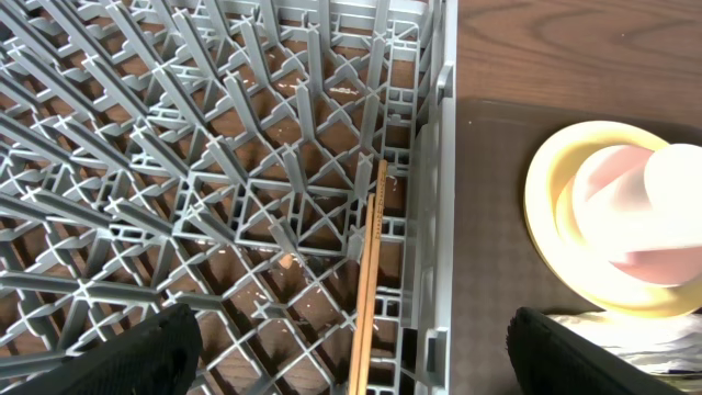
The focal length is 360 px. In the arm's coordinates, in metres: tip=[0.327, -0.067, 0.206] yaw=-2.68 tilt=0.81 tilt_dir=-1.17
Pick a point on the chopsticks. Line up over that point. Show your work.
Chopsticks: at (368, 274)
Where the gripper would land: (334, 326)
Error right in the picture: about 0.025 m
Error up in the picture: about 0.040 m
Picture right, in the arm's axes = (cos(yaw), sin(yaw)) = (cos(-2.68), sin(-2.68)) = (-0.895, -0.445)
Picture up, in the arm's axes = (-sin(yaw), cos(yaw)) = (0.445, -0.895)
Move = error right * picture right + error up * picture up = 0.025 * (-0.895, -0.445) + 0.040 * (0.445, -0.895) = (-0.005, -0.047) m
Goal = tip + move = (0.327, -0.067) + (-0.005, -0.047) = (0.322, -0.114) m
Length of the move = sqrt((-0.005)^2 + (-0.047)^2) = 0.047 m
Lined up to begin with (within 0.02 m)? 0.047 >= 0.02, so no
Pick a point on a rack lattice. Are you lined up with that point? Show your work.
Rack lattice: at (197, 165)
Where the gripper would land: (334, 326)
Error right in the picture: about -0.126 m
Error up in the picture: about 0.134 m
Picture right, in the arm's axes = (cos(yaw), sin(yaw)) = (cos(-2.68), sin(-2.68)) = (-0.895, -0.445)
Picture up, in the arm's axes = (-sin(yaw), cos(yaw)) = (0.445, -0.895)
Move = error right * picture right + error up * picture up = -0.126 * (-0.895, -0.445) + 0.134 * (0.445, -0.895) = (0.172, -0.064) m
Goal = tip + move = (0.327, -0.067) + (0.172, -0.064) = (0.499, -0.131) m
Length of the move = sqrt(0.172^2 + (-0.064)^2) = 0.184 m
Lined up (within 0.02 m)? 0.184 >= 0.02, so no
